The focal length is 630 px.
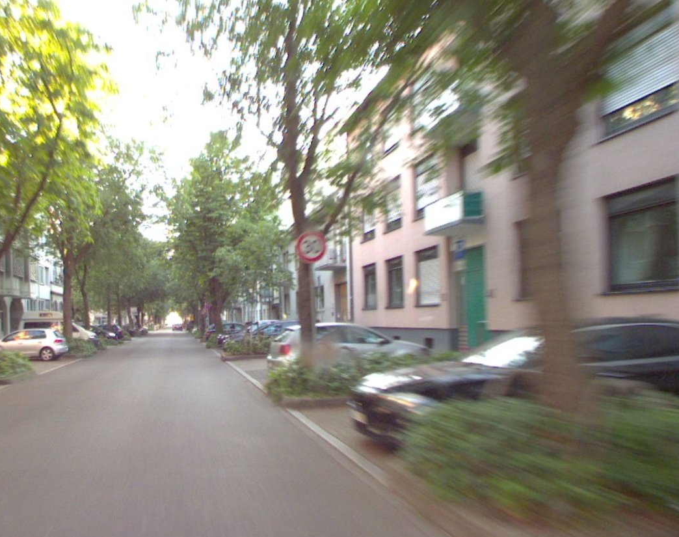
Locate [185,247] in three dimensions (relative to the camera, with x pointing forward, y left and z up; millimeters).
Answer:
(39889, 10035, 1450)

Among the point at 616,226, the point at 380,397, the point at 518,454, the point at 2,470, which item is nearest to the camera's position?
the point at 518,454

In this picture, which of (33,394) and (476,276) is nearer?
(33,394)

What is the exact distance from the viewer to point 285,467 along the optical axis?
666cm

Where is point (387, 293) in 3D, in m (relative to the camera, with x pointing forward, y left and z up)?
(27.20, -1.61, -1.06)

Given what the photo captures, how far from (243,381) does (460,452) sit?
40.4 ft

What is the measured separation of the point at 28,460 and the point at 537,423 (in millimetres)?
4999

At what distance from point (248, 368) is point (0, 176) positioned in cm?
1035

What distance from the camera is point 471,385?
7066 millimetres

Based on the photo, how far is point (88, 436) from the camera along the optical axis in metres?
7.83

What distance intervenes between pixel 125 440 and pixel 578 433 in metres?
5.16

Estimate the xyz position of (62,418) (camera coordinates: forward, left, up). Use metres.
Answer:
(9.33, 4.44, -2.39)

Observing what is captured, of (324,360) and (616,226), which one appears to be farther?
(616,226)

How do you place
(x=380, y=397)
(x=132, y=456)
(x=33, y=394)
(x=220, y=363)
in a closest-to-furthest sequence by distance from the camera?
1. (x=132, y=456)
2. (x=380, y=397)
3. (x=33, y=394)
4. (x=220, y=363)

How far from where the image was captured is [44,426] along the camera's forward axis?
8.67 metres

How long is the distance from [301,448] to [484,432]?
316 cm

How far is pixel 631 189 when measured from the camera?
46.0ft

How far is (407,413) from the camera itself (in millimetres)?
5886

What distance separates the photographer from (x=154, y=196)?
2943cm

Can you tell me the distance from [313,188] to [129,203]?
54.1 ft

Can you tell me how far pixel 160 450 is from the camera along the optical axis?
276 inches

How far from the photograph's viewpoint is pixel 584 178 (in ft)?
49.8
